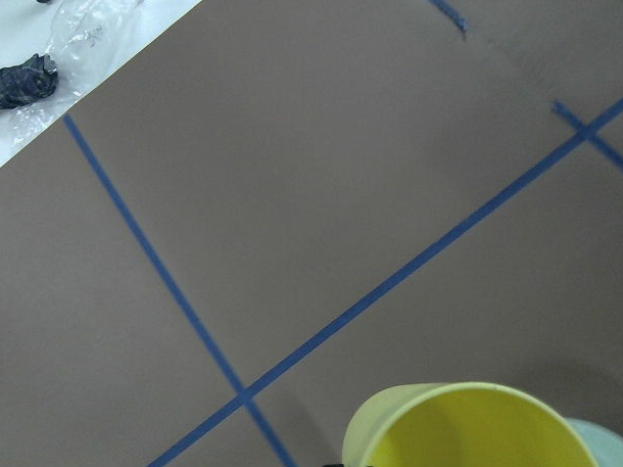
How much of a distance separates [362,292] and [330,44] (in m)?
0.263

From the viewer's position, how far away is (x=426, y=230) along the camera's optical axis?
436 millimetres

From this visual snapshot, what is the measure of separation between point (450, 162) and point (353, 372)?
0.213m

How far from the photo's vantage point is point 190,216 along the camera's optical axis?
0.497 meters

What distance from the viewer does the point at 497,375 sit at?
1.295 feet

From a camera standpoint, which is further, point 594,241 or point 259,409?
point 259,409

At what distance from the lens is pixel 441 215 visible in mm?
435

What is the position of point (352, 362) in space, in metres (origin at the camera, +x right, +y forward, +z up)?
(0.037, 0.425, -0.116)

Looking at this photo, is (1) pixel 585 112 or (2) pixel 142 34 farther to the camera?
(2) pixel 142 34

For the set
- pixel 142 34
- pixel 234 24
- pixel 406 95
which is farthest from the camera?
pixel 142 34

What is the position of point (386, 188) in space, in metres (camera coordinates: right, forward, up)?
(0.072, 0.453, 0.043)

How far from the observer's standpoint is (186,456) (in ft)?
1.451

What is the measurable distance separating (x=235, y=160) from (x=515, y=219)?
0.280 meters

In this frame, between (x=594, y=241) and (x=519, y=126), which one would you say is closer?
(x=594, y=241)

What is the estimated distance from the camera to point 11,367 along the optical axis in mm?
508

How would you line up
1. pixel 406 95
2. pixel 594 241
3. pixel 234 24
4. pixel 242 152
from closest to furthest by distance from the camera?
pixel 594 241, pixel 406 95, pixel 242 152, pixel 234 24

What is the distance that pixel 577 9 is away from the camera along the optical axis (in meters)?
0.446

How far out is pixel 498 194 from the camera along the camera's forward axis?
1.402 feet

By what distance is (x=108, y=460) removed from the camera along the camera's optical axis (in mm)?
459

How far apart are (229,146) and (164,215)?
0.100 m

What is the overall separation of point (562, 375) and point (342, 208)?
23.6 centimetres

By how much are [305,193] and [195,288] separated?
0.480ft

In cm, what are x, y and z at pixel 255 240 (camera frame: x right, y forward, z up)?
(-5.6, 47.4, -0.7)
